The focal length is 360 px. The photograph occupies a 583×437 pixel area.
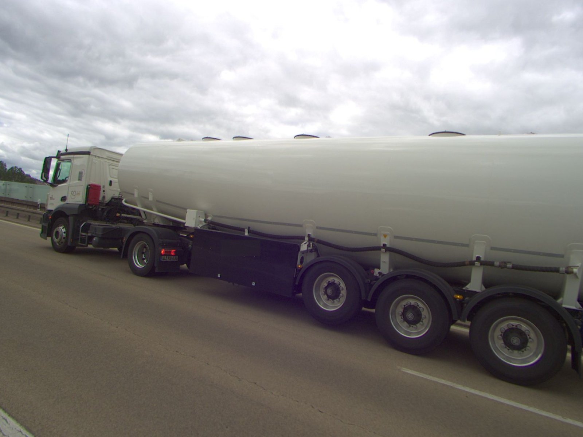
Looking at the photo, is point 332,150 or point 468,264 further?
point 332,150

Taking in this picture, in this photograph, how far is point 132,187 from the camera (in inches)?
363

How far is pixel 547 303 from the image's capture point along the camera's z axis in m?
5.80

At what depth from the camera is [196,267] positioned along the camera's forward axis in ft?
28.8

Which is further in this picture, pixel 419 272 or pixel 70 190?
pixel 70 190

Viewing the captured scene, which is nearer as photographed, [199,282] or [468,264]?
[468,264]

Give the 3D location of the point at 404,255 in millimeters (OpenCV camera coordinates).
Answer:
(1784, 569, 5697)

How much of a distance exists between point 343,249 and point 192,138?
502 cm

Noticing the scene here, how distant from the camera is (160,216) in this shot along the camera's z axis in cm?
915

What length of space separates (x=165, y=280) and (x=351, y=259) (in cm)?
448

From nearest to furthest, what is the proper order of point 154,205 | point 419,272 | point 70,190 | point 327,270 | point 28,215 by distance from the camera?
point 419,272
point 327,270
point 154,205
point 70,190
point 28,215

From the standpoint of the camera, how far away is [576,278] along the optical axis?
4.68 meters

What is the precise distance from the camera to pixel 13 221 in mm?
18841

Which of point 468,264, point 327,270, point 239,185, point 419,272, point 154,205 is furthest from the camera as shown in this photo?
point 154,205

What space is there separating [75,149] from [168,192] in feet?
13.6

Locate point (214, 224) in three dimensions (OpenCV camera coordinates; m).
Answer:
(-1.58, 0.11, 7.31)

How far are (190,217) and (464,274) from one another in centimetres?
584

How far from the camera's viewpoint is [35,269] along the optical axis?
7.44 metres

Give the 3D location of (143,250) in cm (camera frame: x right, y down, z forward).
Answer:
(-342, 71, 826)

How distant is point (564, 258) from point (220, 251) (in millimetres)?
5530

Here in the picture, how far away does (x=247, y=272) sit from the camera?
664cm

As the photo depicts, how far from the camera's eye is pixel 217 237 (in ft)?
23.4

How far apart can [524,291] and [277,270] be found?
3794 millimetres
